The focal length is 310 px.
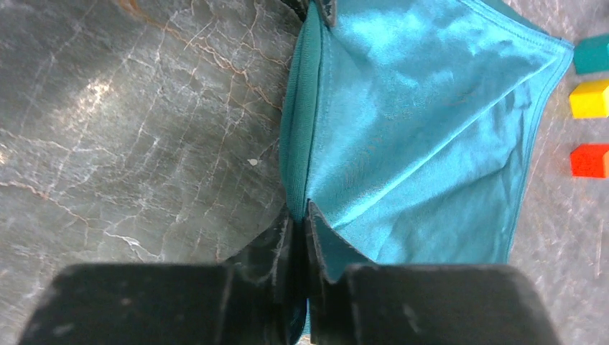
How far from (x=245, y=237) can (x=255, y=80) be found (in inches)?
3.11

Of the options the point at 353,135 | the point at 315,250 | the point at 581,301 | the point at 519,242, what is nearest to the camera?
the point at 315,250

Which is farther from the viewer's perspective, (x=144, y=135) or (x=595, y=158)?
(x=595, y=158)

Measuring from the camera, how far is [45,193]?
0.120 m

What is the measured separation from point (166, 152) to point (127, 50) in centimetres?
4.4

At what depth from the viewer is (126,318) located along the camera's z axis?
0.100ft

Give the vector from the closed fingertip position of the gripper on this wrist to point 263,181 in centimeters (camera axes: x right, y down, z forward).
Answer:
(-1.9, -1.3, 1.0)

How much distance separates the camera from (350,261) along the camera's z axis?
0.263ft

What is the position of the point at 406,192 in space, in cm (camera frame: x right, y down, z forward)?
(6.7, 1.2, 20.2)

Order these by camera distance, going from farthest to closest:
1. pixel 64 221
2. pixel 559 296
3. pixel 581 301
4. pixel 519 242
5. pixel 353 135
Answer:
pixel 581 301, pixel 559 296, pixel 519 242, pixel 353 135, pixel 64 221

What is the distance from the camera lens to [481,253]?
247mm

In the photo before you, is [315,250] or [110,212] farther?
[110,212]

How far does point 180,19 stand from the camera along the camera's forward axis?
0.443 feet

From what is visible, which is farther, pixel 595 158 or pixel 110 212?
pixel 595 158

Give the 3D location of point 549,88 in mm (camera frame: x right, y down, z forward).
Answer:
(206, -71, 256)

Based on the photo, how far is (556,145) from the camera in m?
0.287

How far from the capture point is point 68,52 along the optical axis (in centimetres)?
11.9

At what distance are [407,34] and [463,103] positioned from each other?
63 millimetres

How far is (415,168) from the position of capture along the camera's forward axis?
0.649ft

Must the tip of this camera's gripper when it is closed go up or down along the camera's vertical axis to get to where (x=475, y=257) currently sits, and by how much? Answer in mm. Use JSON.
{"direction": "down", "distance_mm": 50}

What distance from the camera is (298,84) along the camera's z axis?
157 mm

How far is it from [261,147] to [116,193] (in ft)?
0.220

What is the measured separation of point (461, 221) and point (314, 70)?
0.535 feet

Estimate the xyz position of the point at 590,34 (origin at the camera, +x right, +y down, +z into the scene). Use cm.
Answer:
(27.3, -13.2, 29.4)

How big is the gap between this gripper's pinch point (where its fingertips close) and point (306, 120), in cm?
4.3

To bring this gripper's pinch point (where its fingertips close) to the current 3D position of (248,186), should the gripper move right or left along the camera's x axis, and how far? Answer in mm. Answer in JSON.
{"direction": "left", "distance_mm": 26}

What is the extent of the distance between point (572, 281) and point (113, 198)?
1.409ft
